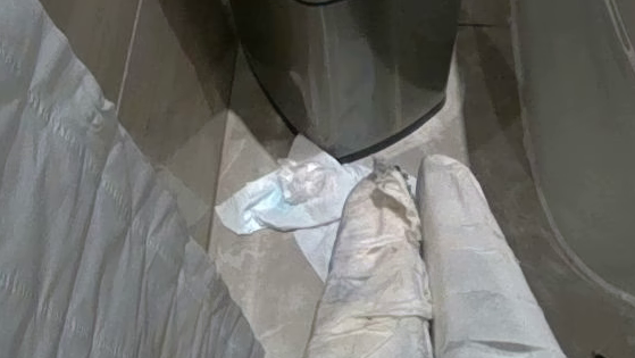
[request] From this vantage point, how far off is point (x=598, y=204)? In cm, please.
[reply] 63.3
[request] Point (x=305, y=207) vs point (x=615, y=214): is the first one farther from the camera? Answer yes or no.
[reply] Yes
[request] need distance point (x=305, y=207) to point (x=245, y=216)
In cm, please.
[reply] 6.6
[request] Tell me the distance from the viewpoint to point (x=624, y=329). In cm, please.
[reply] 69.7
[request] Give the depth of point (x=354, y=119) relative to the camera. In cm, please.
[reply] 76.7
[request] How far away does point (x=231, y=242) sit from the point where this was shot? In cm, please.
[reply] 80.1
[request] So how far away from us is point (x=245, y=216) in this picture? In cm, please.
[reply] 81.0
[request] So how far is point (x=354, y=119) from point (x=598, y=204)? In cm, please.
[reply] 25.8
